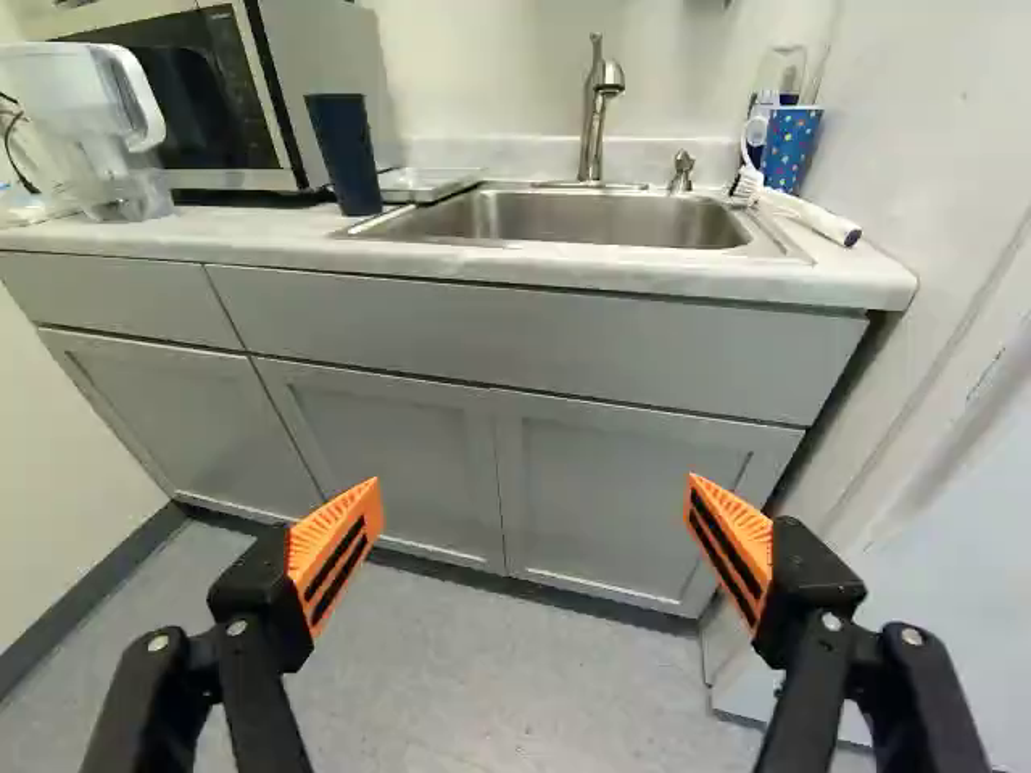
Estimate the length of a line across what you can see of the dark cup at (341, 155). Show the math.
Actual size ~ 8.1 cm
Endpoints: (322, 159), (373, 149)
Size in pixels = sqrt((373 - 322)**2 + (159 - 149)**2) = 52 px
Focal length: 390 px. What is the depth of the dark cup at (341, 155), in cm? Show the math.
Distance from the camera = focal length * actual size / size in pixels = 390 * 8.1 / 52 = 60.8 cm
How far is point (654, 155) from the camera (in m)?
0.868
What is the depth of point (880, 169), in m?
0.479
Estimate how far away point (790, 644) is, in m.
0.107
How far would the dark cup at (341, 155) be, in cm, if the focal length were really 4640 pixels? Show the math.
Distance from the camera = focal length * actual size / size in pixels = 4640 * 8.1 / 52 = 722.8 cm
